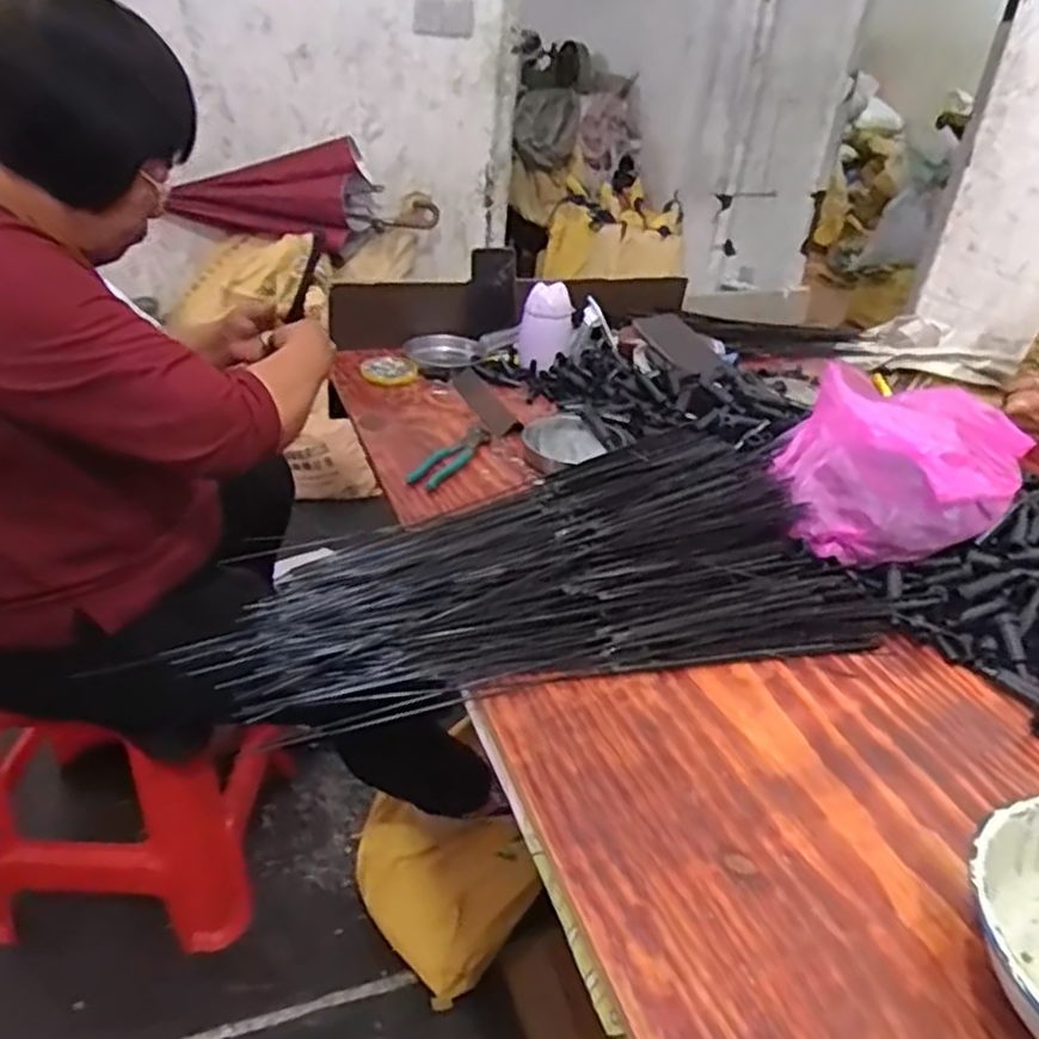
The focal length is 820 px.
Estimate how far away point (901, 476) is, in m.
0.792
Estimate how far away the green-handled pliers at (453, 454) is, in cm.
102.4
